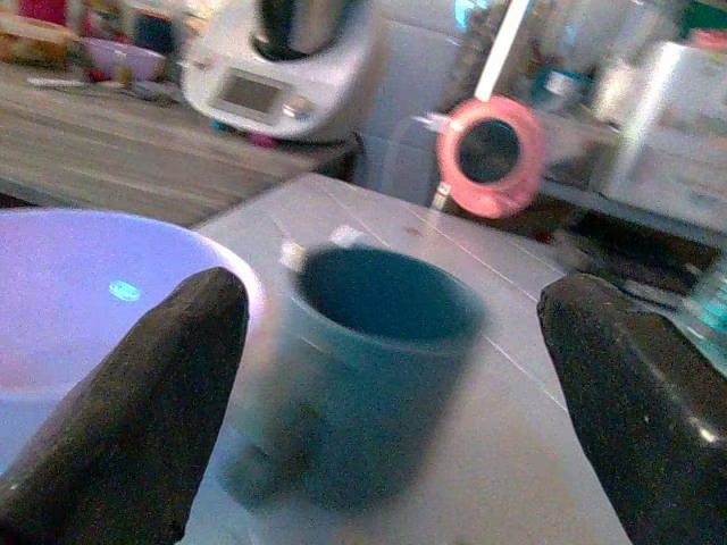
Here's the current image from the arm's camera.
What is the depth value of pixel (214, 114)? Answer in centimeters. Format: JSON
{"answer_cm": 75}
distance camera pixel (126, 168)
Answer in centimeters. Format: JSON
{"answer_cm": 51}
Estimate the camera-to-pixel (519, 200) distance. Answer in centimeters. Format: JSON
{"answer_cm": 61}
